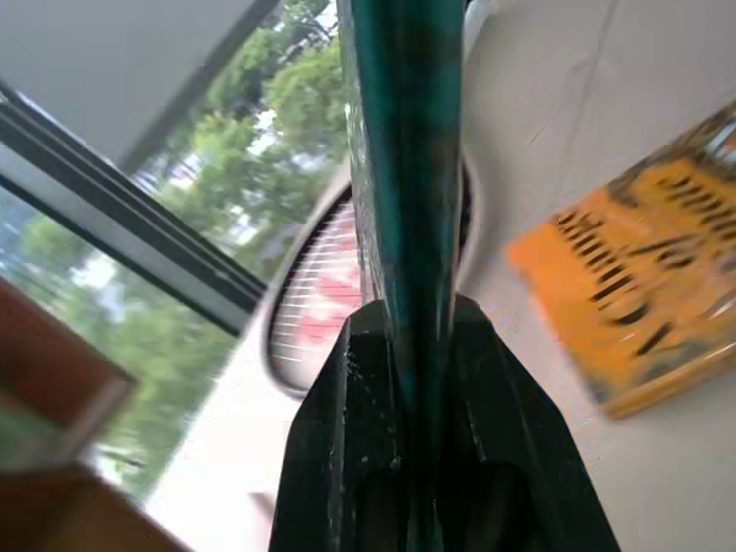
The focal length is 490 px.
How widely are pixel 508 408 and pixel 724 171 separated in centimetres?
30.9

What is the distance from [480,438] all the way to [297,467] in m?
0.022

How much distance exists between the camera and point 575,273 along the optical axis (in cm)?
32.1

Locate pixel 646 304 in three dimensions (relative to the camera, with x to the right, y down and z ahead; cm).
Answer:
(15.8, 1.6, 27.5)

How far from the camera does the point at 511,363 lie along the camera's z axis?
0.068 meters

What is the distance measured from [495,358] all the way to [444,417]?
11 mm

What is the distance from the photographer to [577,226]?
0.343 m

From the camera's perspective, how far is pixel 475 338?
0.232 feet

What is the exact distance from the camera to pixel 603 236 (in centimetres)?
32.6

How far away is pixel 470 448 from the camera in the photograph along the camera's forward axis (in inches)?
2.33

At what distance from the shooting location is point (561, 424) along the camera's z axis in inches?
2.45

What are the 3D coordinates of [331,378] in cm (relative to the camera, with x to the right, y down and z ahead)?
(-0.5, 1.4, 6.7)

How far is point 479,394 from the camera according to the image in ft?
0.207

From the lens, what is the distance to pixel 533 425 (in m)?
0.061

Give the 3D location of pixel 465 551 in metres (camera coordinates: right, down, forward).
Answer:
(0.013, 0.036, 0.062)
